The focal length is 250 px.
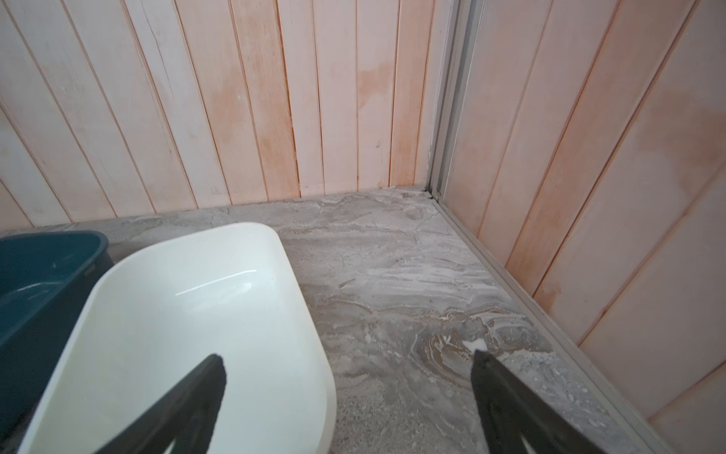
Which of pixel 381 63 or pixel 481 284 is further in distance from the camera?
pixel 381 63

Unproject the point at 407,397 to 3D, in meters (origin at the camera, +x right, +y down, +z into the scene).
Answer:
(0.052, 0.135, 0.209)

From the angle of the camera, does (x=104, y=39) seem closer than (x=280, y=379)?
No

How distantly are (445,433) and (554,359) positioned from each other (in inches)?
4.94

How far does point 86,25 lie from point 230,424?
0.513m

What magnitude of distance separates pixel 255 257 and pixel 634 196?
0.384 meters

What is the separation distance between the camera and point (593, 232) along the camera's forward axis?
0.265 m

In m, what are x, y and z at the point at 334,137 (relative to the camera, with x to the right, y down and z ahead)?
(-0.020, -0.147, 0.477)

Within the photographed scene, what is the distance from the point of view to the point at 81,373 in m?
0.176

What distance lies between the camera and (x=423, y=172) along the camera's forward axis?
536 millimetres

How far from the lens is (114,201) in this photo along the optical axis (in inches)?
18.54

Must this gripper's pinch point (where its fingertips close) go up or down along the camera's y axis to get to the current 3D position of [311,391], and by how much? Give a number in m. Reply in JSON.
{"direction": "down", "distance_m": 0.080}

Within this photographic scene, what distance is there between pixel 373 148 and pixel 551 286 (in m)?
0.343

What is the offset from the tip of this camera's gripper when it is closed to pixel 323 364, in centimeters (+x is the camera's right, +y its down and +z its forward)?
(-1.3, 3.6, 7.0)

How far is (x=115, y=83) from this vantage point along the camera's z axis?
391 mm

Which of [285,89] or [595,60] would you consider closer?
[595,60]

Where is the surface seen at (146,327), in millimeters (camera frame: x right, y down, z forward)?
(-197, 99, 253)

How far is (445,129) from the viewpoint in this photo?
0.470 metres

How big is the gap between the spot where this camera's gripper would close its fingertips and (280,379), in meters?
0.157

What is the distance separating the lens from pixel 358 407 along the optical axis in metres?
0.205

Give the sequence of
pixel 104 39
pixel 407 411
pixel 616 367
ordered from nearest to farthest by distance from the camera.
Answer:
pixel 407 411, pixel 616 367, pixel 104 39

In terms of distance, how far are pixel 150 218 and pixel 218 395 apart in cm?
45.8

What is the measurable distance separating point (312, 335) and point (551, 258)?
0.312 m

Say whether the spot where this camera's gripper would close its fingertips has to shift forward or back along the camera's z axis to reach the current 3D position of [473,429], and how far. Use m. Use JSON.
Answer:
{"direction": "forward", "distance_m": 0.097}

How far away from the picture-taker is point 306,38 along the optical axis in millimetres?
396

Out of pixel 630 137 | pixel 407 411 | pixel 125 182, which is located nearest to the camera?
pixel 407 411
